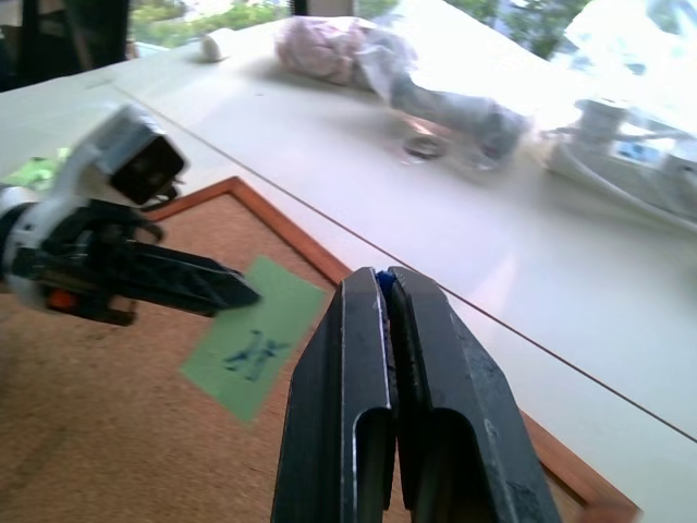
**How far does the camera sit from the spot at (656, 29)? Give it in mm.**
320 mm

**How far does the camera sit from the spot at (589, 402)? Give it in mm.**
261 mm

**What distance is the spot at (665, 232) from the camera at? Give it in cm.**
38.2 cm

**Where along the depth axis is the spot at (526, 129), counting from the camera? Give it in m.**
0.381 m

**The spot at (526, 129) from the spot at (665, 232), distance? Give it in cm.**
15.8 cm

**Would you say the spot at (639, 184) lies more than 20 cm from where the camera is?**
yes

